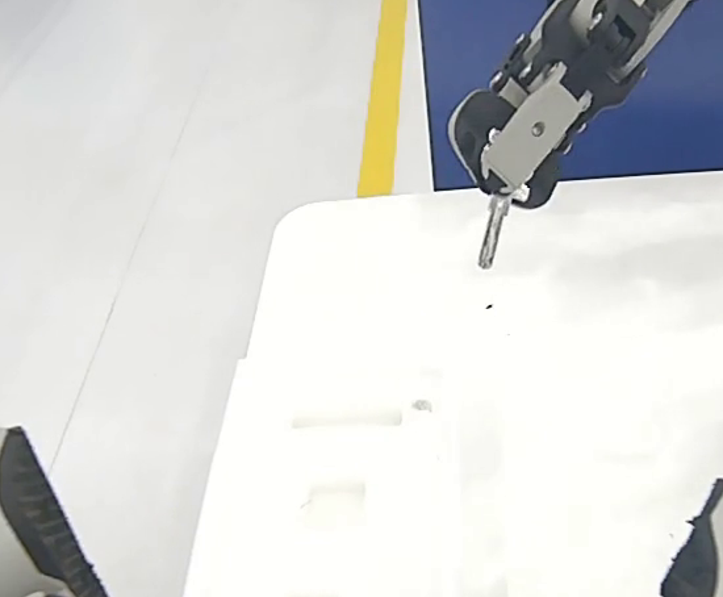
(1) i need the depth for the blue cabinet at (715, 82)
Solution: Around 0.716 meters
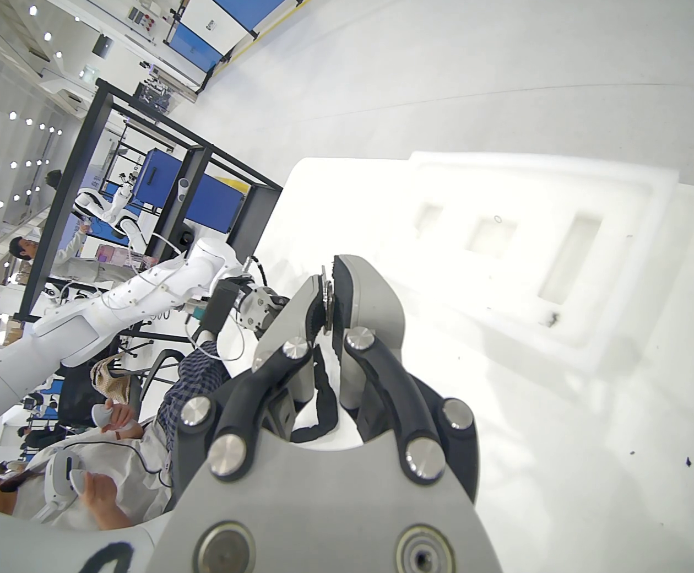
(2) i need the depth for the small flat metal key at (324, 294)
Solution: Around 0.118 meters
